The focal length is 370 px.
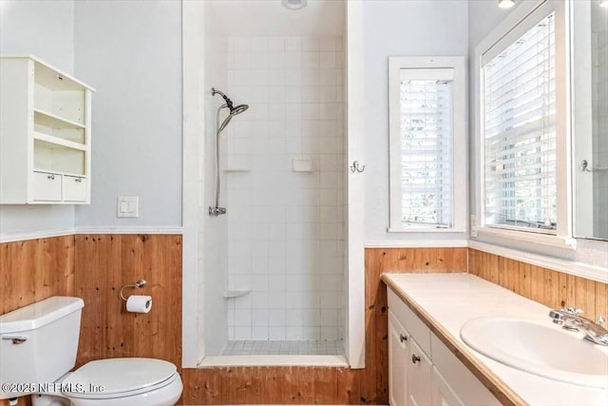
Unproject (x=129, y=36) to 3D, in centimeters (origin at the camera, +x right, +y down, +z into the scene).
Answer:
(-102, -97, 219)

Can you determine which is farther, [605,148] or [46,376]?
[46,376]

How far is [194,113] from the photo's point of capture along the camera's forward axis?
216 cm

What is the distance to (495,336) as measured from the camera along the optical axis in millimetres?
1240

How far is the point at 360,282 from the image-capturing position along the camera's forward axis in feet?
7.07

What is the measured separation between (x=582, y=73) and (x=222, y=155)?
216 centimetres

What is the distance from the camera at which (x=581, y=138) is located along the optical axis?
132 cm

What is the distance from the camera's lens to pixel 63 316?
181cm

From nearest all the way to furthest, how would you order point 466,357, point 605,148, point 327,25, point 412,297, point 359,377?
point 466,357 < point 605,148 < point 412,297 < point 359,377 < point 327,25

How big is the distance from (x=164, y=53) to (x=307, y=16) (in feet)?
3.27

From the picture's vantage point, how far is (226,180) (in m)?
2.86

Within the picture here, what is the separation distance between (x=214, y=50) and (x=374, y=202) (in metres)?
1.45

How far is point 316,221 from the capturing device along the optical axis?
9.52 feet

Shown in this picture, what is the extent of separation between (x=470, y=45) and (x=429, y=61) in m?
0.25

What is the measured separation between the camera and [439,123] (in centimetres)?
220

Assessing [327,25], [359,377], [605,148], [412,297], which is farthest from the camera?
[327,25]

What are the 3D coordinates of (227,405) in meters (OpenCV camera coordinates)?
(-0.44, 1.16, 2.14)

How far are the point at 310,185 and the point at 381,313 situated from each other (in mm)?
1141

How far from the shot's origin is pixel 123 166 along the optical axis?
2168 millimetres

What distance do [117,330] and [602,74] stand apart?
2.55 meters

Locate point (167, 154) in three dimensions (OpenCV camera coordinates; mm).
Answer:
(-792, -281, 2164)

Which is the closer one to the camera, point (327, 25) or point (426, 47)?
point (426, 47)

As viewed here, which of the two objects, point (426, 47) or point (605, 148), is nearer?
point (605, 148)
